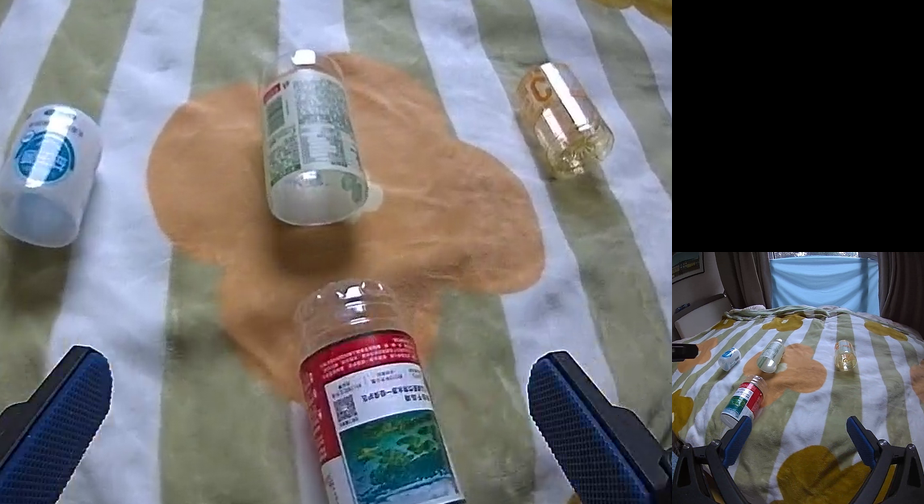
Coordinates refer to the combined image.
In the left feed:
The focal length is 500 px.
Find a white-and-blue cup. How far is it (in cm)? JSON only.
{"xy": [43, 175], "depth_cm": 25.1}
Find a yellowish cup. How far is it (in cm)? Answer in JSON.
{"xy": [562, 107], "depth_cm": 35.5}
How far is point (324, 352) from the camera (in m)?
0.227
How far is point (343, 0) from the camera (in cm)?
46.7
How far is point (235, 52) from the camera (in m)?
0.404
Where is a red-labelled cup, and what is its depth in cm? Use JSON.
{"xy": [376, 409], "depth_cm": 20.2}
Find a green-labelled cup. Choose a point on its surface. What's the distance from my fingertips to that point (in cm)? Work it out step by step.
Where the fingertips would meet: at (321, 346), depth ≈ 13.1 cm
Green-labelled cup: at (313, 140), depth ≈ 29.1 cm
Forward = object depth − fingertip depth = 29.1 − 13.1 = 16.0 cm
Right of the fingertips ≈ -0.5 cm
Down from the fingertips ≈ -7.9 cm
Total distance = √(forward² + right² + down²) = √(16.0² + (-0.5)² + (-7.9)²) = 17.9 cm
